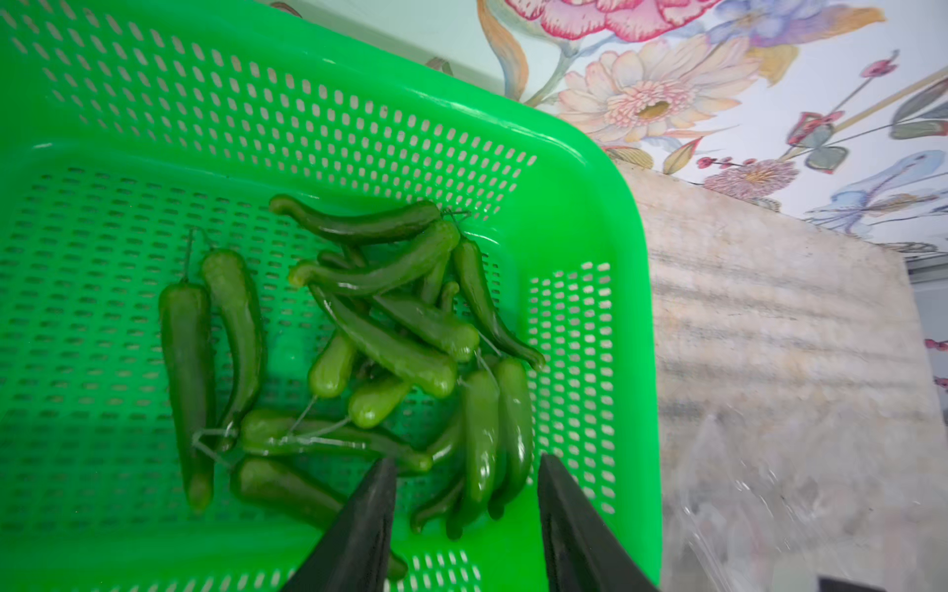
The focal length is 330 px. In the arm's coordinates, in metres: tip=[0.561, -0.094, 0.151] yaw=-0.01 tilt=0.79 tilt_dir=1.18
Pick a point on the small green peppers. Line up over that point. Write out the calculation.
Small green peppers: pixel (390, 353)
Spot straight below the gripper: (398, 422)
Gap right in the picture ≈ -0.013 m
Gap up in the picture ≈ 0.038 m
Picture right, in the arm's axes = (cos(yaw), sin(yaw)) = (cos(-0.01), sin(-0.01)) = (1.000, -0.010)
Picture up, in the arm's axes = (-sin(yaw), cos(yaw)) = (0.010, 1.000)
Move = gap right × picture right + gap up × picture up = -0.013 × (1.000, -0.010) + 0.038 × (0.010, 1.000) = (-0.013, 0.038) m
Goal = tip + move = (0.561, -0.094) + (-0.013, 0.038) = (0.548, -0.056) m
Length of the move = √((-0.013)² + 0.038²) = 0.040 m
Lined up before the move (within 0.02 m)? 0.040 ≥ 0.02, so no
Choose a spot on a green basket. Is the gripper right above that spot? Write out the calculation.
Green basket: pixel (631, 307)
Spot straight below the gripper: (398, 422)
Gap right in the picture ≈ 0.107 m
Gap up in the picture ≈ 0.060 m
Picture right, in the arm's axes = (cos(yaw), sin(yaw)) = (cos(-0.01), sin(-0.01)) = (1.000, -0.010)
Picture up, in the arm's axes = (-sin(yaw), cos(yaw)) = (0.010, 1.000)
Move = gap right × picture right + gap up × picture up = 0.107 × (1.000, -0.010) + 0.060 × (0.010, 1.000) = (0.108, 0.059) m
Goal = tip + move = (0.561, -0.094) + (0.108, 0.059) = (0.669, -0.035) m
Length of the move = √(0.108² + 0.059²) = 0.123 m
Lined up (within 0.02 m)? 0.123 ≥ 0.02, so no
